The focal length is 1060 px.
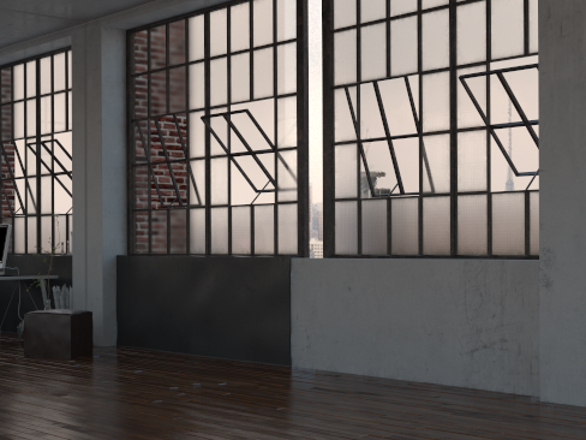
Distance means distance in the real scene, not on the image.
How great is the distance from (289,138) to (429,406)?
3154 millimetres

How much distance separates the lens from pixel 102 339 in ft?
34.2

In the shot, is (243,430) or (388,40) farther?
(388,40)

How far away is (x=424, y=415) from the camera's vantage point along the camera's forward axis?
6207 millimetres

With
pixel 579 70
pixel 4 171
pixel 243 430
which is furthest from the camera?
pixel 4 171

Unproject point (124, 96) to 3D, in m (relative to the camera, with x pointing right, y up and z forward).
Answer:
(-1.70, 1.24, 10.67)

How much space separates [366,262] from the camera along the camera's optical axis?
8.12 meters

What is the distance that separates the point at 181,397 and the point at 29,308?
212 inches

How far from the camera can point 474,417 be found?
6.13 meters

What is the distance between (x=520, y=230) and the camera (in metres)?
7.30

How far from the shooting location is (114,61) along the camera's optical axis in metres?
10.6

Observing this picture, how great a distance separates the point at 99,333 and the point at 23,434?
5.00 meters

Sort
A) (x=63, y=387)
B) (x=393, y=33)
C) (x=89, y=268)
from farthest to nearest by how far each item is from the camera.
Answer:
1. (x=89, y=268)
2. (x=393, y=33)
3. (x=63, y=387)

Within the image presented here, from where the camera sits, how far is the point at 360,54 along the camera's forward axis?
839 centimetres

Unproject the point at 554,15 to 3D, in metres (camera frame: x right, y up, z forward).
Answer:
(1.62, 1.27, 6.76)

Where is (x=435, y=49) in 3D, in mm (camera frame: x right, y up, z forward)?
(1030, 1234, 7860)

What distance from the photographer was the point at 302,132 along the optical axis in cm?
882

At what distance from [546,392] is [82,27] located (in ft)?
20.5

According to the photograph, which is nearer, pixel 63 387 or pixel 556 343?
pixel 556 343

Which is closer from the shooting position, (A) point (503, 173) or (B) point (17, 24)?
(B) point (17, 24)

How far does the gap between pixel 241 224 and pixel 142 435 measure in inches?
161

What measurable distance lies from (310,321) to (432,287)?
4.21 ft

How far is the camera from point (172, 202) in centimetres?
1022
